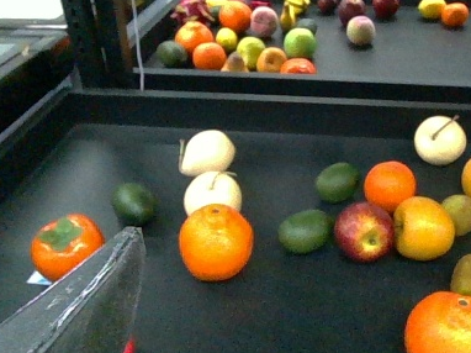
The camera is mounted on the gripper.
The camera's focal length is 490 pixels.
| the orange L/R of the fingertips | right |
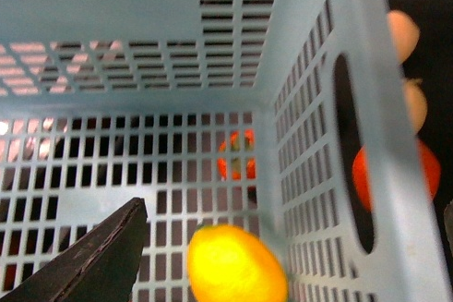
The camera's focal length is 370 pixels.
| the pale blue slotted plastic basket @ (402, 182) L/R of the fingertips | right |
